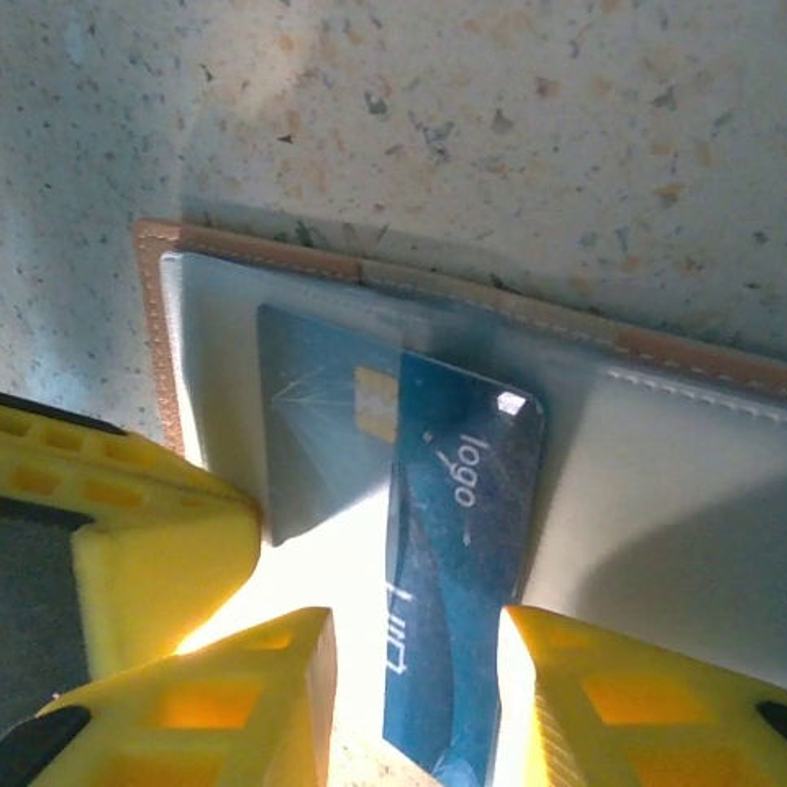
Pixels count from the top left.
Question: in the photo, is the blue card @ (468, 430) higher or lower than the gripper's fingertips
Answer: higher

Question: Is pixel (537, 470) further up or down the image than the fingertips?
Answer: up

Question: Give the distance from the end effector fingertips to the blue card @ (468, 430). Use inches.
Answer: roughly 1.2 in

